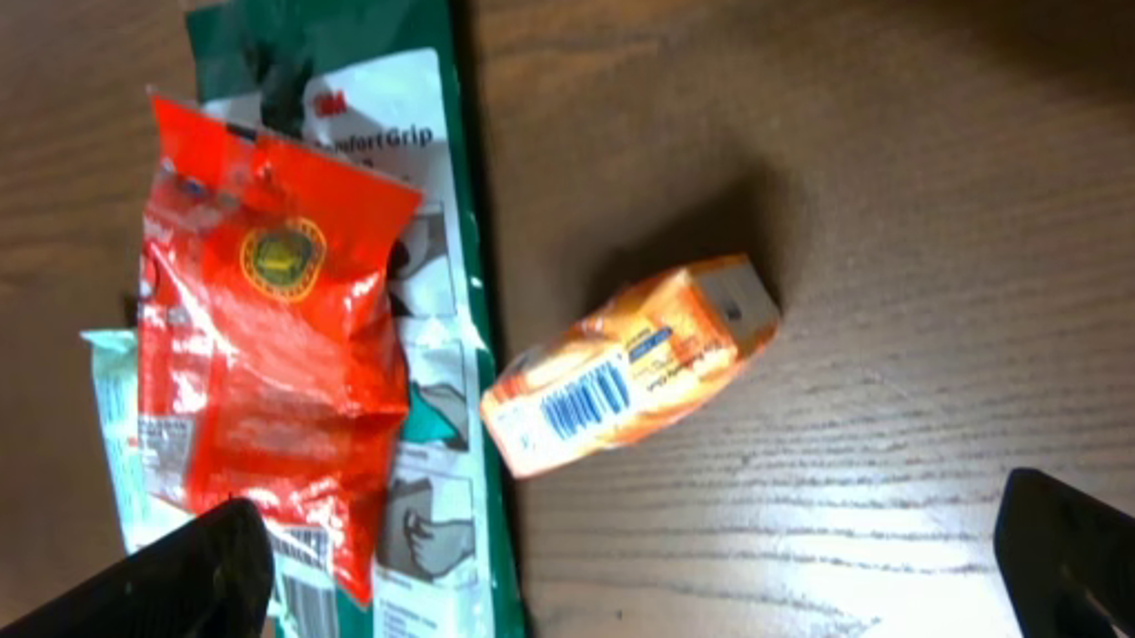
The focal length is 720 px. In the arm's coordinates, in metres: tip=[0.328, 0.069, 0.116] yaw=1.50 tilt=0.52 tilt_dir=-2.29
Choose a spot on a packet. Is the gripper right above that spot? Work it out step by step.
Packet: at (589, 394)
Spot straight below the gripper: (797, 355)
Gap right in the image ≈ -0.041 m
Gap up in the image ≈ -0.003 m
Image right, in the arm's axes = (cos(yaw), sin(yaw)) = (cos(1.50), sin(1.50)) = (0.071, 0.997)
Image up, in the arm's axes = (-sin(yaw), cos(yaw)) = (-0.997, 0.071)
Move = gap right * image right + gap up * image up = -0.041 * (0.071, 0.997) + (-0.003) * (-0.997, 0.071) = (0.000, -0.041) m
New position = tip + move = (0.328, 0.069) + (0.000, -0.041) = (0.328, 0.028) m
Distance to move = sqrt(0.000^2 + (-0.041)^2) = 0.041 m
Lined up (within 0.02 m)? 0.041 >= 0.02, so no
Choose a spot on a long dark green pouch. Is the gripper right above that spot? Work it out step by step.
Long dark green pouch: at (323, 43)
Spot straight below the gripper: (797, 355)
Gap right in the image ≈ -0.166 m
Gap up in the image ≈ 0.098 m
Image right, in the arm's axes = (cos(yaw), sin(yaw)) = (cos(1.50), sin(1.50)) = (0.071, 0.997)
Image up, in the arm's axes = (-sin(yaw), cos(yaw)) = (-0.997, 0.071)
Move = gap right * image right + gap up * image up = -0.166 * (0.071, 0.997) + 0.098 * (-0.997, 0.071) = (-0.109, -0.159) m
New position = tip + move = (0.328, 0.069) + (-0.109, -0.159) = (0.219, -0.090) m
Distance to move = sqrt((-0.109)^2 + (-0.159)^2) = 0.193 m
Lined up (within 0.02 m)? 0.193 >= 0.02, so no
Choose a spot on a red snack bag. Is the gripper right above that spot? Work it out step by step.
Red snack bag: at (274, 394)
Spot straight below the gripper: (797, 355)
Gap right in the image ≈ -0.161 m
Gap up in the image ≈ -0.020 m
Image right, in the arm's axes = (cos(yaw), sin(yaw)) = (cos(1.50), sin(1.50)) = (0.071, 0.997)
Image up, in the arm's axes = (-sin(yaw), cos(yaw)) = (-0.997, 0.071)
Move = gap right * image right + gap up * image up = -0.161 * (0.071, 0.997) + (-0.020) * (-0.997, 0.071) = (0.009, -0.162) m
New position = tip + move = (0.328, 0.069) + (0.009, -0.162) = (0.337, -0.093) m
Distance to move = sqrt(0.009^2 + (-0.162)^2) = 0.162 m
Lined up (within 0.02 m)? 0.162 >= 0.02, so no
